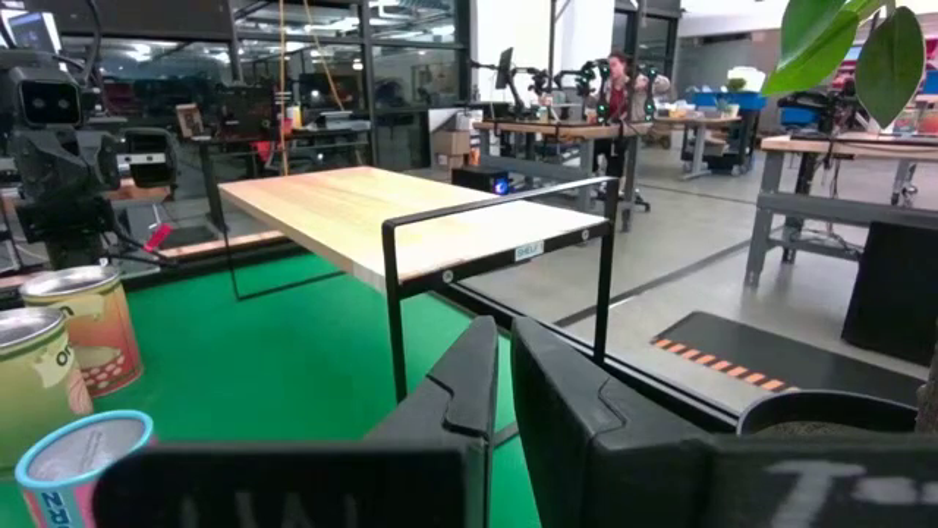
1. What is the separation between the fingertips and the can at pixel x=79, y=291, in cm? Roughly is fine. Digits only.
42
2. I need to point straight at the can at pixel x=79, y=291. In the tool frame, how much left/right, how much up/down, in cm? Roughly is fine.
32 to the left, 10 down
